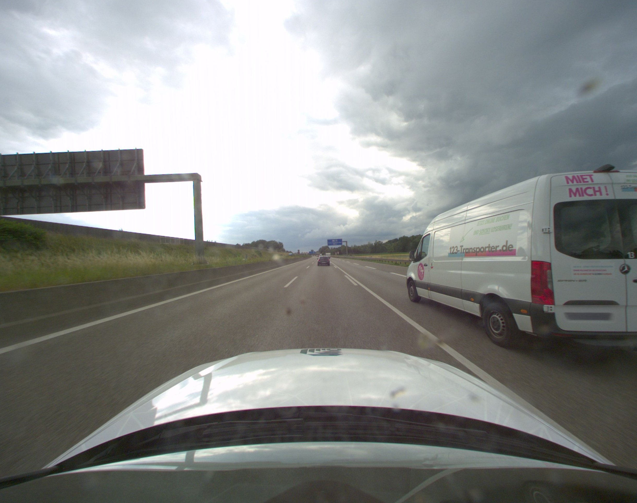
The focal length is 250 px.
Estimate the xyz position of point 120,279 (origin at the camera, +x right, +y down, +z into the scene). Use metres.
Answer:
(-6.17, 0.88, 7.79)

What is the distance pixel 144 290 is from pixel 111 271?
1131 millimetres

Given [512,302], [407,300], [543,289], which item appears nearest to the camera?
[543,289]

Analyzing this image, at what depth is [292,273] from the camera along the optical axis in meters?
21.1

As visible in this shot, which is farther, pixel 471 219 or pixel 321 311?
pixel 321 311

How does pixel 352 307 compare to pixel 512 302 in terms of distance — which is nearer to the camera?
pixel 512 302

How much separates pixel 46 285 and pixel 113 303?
62.2 inches

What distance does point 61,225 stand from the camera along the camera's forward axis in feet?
122

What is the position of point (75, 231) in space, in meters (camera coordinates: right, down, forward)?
(-37.98, -3.01, 39.12)

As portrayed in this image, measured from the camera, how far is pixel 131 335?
486 cm

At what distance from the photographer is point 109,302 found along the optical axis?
23.7 feet

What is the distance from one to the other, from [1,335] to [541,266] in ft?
30.2

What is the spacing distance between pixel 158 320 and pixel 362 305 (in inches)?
211

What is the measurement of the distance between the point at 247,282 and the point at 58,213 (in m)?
15.2

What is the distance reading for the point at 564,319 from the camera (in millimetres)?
3054

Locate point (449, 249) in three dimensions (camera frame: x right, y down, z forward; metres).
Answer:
(2.97, -0.04, 5.73)

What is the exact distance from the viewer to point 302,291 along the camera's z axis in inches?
417

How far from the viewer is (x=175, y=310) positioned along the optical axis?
7265 millimetres

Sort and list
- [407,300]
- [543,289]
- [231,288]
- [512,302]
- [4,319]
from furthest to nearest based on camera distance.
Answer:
1. [231,288]
2. [407,300]
3. [4,319]
4. [512,302]
5. [543,289]

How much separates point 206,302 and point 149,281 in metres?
2.51

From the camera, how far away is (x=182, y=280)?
36.6 feet

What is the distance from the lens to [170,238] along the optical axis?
63851 millimetres
